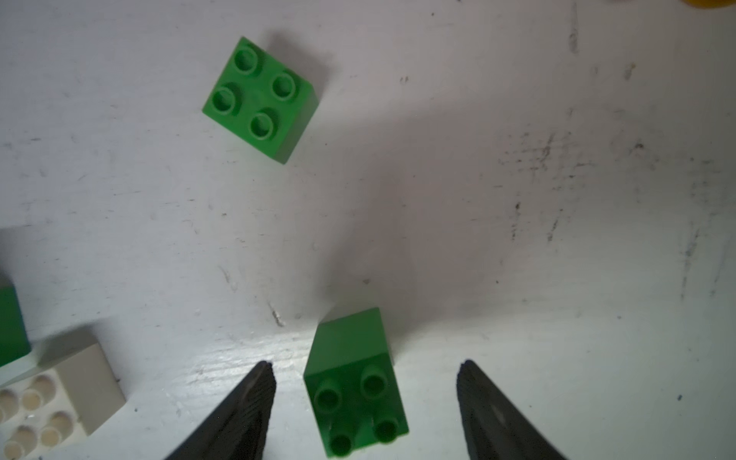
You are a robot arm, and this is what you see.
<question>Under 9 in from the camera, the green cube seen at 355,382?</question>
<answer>Yes</answer>
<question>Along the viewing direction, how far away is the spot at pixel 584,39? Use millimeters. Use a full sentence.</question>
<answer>In camera coordinates, the spot at pixel 584,39 has a depth of 123 mm.</answer>
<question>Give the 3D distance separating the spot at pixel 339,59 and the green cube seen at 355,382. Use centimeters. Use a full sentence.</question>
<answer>As the crow flies, the spot at pixel 339,59 to the green cube seen at 355,382 is 12.6 cm.</answer>
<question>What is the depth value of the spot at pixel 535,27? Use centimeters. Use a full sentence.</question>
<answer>The spot at pixel 535,27 has a depth from the camera of 12.2 cm.</answer>
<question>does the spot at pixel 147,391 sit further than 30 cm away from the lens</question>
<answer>No</answer>
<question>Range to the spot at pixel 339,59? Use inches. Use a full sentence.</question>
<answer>From the viewpoint of this photo, the spot at pixel 339,59 is 4.7 in away.</answer>
